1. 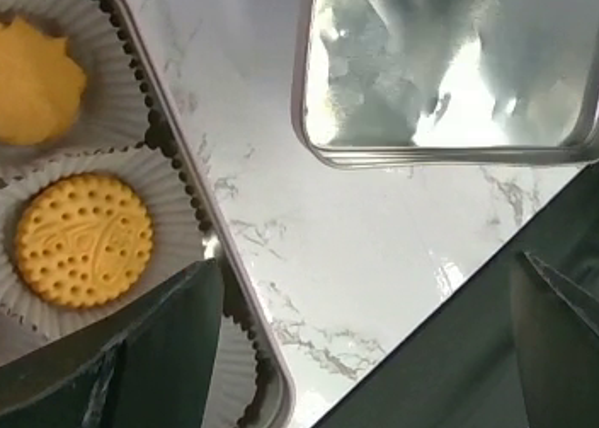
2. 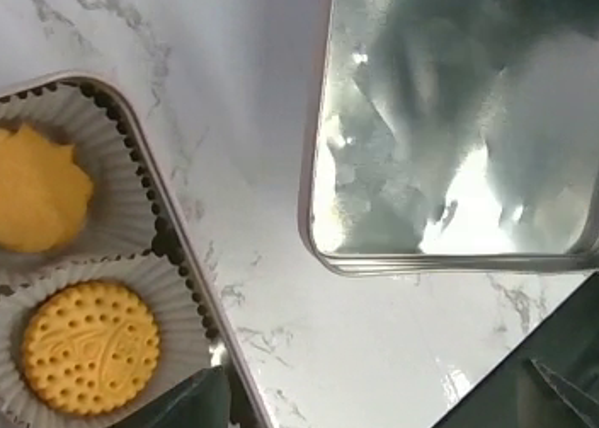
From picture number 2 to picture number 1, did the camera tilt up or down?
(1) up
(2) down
2
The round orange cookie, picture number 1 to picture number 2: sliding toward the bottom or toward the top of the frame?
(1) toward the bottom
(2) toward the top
1
